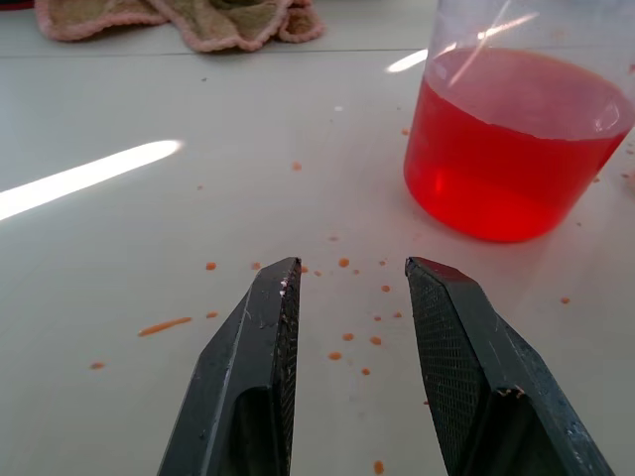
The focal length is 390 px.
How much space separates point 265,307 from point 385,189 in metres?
0.141

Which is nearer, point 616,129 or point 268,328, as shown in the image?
point 268,328

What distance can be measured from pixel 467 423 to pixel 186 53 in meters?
0.327

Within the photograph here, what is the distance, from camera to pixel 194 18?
32.6cm

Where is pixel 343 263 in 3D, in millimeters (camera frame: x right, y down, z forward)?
(12, 10, 163)

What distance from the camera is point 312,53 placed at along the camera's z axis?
0.315 m

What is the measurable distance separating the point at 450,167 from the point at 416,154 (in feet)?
0.069

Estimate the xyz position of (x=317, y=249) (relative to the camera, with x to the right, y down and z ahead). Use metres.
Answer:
(0.001, 0.005, 0.168)

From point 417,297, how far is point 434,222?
0.101 meters

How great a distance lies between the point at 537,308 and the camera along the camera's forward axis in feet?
0.495

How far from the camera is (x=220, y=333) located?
0.070 m

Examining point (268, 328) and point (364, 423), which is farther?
point (364, 423)

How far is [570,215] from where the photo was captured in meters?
0.192

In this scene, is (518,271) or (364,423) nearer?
(364,423)

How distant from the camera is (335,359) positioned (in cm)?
12.6

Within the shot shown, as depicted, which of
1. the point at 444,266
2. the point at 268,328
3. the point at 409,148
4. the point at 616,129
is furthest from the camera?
the point at 409,148

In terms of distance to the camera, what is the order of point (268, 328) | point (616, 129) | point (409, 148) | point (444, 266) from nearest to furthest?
point (268, 328) < point (444, 266) < point (616, 129) < point (409, 148)

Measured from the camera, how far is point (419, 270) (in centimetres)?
9.0

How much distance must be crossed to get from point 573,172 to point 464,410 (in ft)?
0.426

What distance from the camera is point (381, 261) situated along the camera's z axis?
0.165m

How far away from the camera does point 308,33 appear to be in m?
0.333

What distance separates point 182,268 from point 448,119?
0.403 feet

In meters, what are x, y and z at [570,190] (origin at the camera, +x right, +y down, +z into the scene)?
(0.106, -0.020, 0.160)
